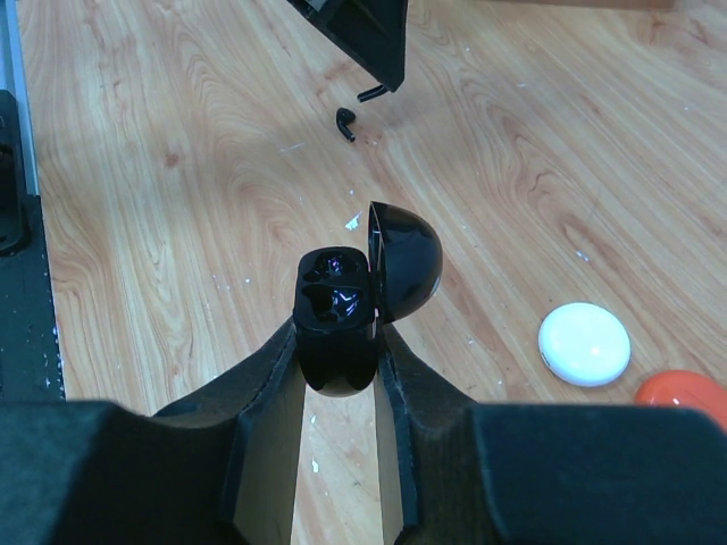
Input: I'm checking: the orange case at (682, 392) further than 0.4 metres from the camera?
Output: No
Input: Which sits in front relative to the camera, the white case at (584, 343) or the point at (18, 106)? Tell me briefly.
Output: Looks like the white case at (584, 343).
Input: Which of the black case at (335, 290) and the point at (461, 193) is at the greater distance from the camera? Tell me briefly.
Output: It would be the point at (461, 193).
Input: Okay, the point at (63, 75) versus the point at (300, 503): which one's closer to the camera? Tell me briefly.
Output: Pretty sure it's the point at (300, 503).
